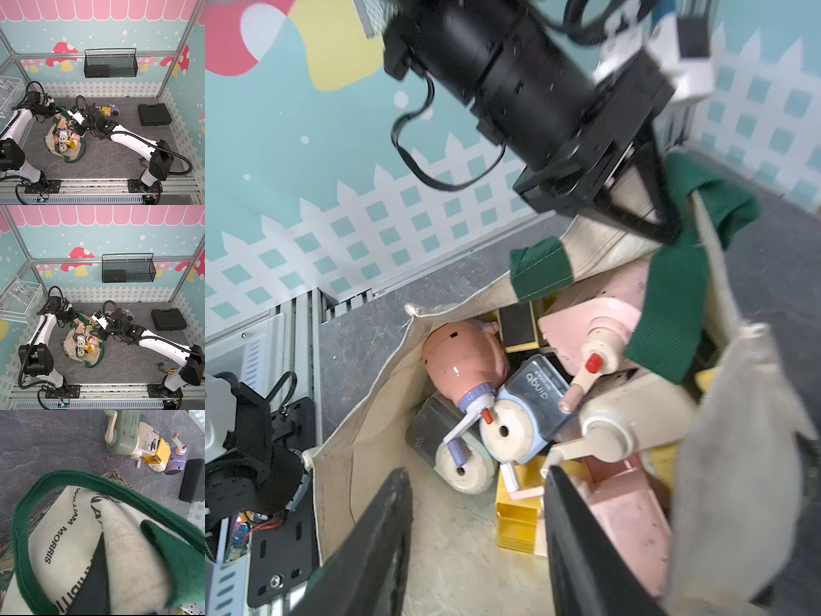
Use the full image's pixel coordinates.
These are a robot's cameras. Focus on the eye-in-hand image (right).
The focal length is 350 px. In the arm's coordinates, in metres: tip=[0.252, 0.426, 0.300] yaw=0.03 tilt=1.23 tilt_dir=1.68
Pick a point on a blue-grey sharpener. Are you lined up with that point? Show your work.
Blue-grey sharpener: pixel (530, 406)
Going straight down, the gripper lands at: (548, 602)
Error right in the picture ≈ 0.007 m (measured in the arm's xy plane; from this camera angle, the point appears left of the landing spot)
Error up in the picture ≈ 0.107 m
Picture right, in the arm's axes = (cos(yaw), sin(yaw)) = (cos(0.03), sin(0.03)) = (1.000, 0.030)
Picture up, in the arm's axes = (-sin(yaw), cos(yaw)) = (-0.030, 1.000)
Move = error right * picture right + error up * picture up = 0.007 * (1.000, 0.030) + 0.107 * (-0.030, 1.000) = (0.004, 0.107) m
Target = tip + move = (0.252, 0.426) + (0.004, 0.107) = (0.256, 0.533) m
Distance to move = sqrt(0.004^2 + 0.107^2) = 0.107 m
Lined up (within 0.02 m)? 0.107 >= 0.02, so no
